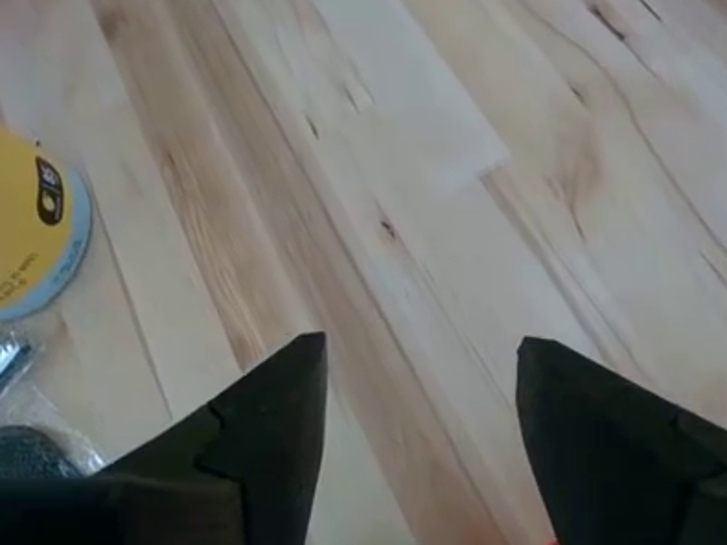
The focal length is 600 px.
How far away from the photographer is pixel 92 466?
31.7 centimetres

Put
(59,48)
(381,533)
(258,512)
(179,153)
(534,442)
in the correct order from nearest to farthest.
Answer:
(258,512) < (534,442) < (381,533) < (179,153) < (59,48)

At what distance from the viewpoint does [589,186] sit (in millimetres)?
289

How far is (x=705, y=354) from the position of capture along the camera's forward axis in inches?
10.13

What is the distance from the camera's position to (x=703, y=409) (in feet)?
0.828

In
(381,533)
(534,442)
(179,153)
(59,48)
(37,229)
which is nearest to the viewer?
(534,442)

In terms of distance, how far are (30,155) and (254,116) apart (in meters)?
0.124

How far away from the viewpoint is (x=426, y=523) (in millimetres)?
269

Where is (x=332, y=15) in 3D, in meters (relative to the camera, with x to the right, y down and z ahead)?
(-0.019, -0.155, 0.355)

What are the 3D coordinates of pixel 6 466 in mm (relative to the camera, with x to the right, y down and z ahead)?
(-188, 102, 316)

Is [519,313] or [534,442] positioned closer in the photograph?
[534,442]

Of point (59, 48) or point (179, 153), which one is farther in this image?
point (59, 48)

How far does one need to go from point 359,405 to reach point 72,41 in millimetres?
321

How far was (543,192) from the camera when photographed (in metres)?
0.294

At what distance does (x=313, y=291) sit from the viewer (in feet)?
1.023

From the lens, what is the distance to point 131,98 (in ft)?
1.243

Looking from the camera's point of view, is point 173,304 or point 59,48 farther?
point 59,48

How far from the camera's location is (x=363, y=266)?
308 millimetres

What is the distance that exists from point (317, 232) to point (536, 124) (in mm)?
127

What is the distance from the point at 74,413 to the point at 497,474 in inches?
8.93

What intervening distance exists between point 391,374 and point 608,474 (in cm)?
21.9

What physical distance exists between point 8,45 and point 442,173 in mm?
336

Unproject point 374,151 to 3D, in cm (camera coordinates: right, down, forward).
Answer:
(0.6, -6.6, 32.4)
